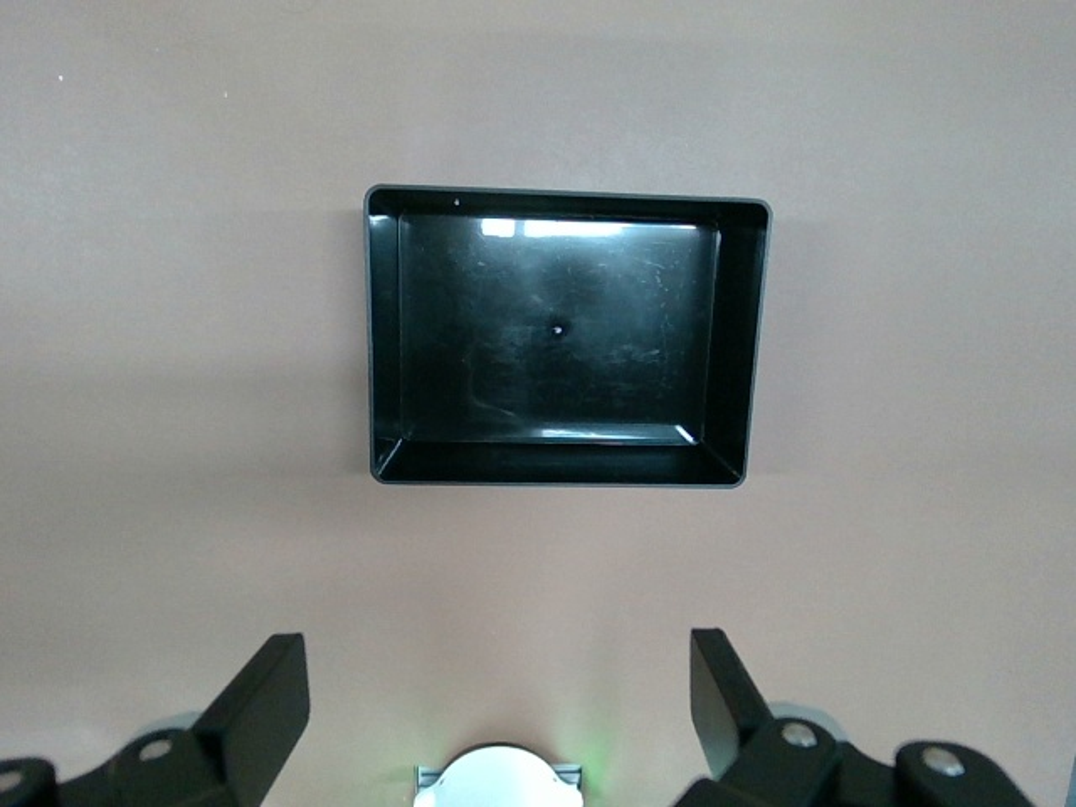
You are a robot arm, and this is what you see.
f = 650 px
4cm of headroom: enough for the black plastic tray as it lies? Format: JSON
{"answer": false}
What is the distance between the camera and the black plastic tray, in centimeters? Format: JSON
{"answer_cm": 63.0}
